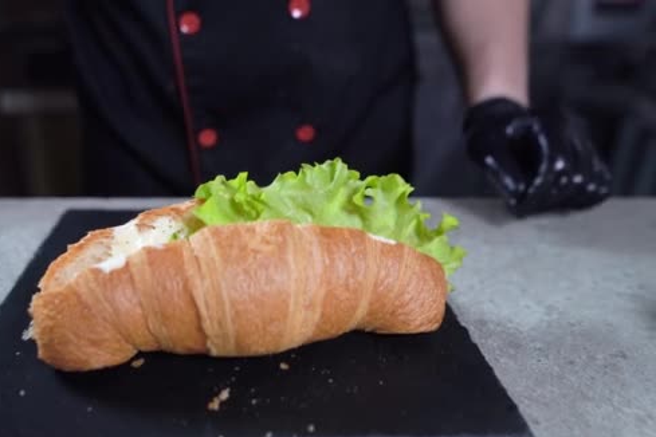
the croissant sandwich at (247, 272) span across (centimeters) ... 7.8
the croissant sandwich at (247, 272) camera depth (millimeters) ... 416
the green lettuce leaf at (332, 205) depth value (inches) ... 17.4
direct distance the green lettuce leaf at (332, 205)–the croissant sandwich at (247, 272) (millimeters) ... 56
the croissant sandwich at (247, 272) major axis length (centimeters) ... 19.3
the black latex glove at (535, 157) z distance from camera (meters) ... 0.596
